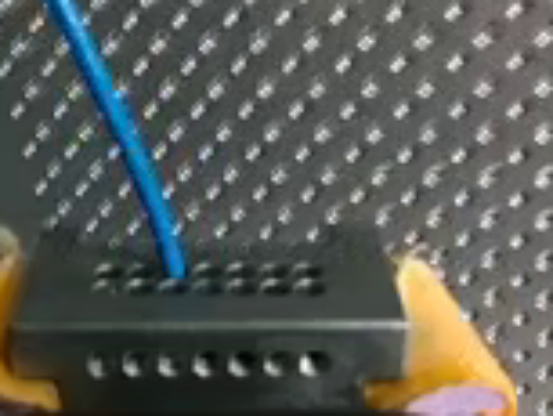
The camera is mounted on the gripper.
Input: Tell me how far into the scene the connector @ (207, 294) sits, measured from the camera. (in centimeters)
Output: 12.0 cm
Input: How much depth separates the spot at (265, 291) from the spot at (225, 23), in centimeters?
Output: 28.1 cm
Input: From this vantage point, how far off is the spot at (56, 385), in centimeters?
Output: 11.6 cm
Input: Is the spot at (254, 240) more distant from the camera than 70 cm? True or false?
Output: false
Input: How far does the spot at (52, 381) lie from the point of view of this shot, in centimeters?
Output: 11.5 cm
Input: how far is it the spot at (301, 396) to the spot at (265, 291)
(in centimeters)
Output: 1.2 cm
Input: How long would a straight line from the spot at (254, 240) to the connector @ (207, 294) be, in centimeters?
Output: 34.3 cm
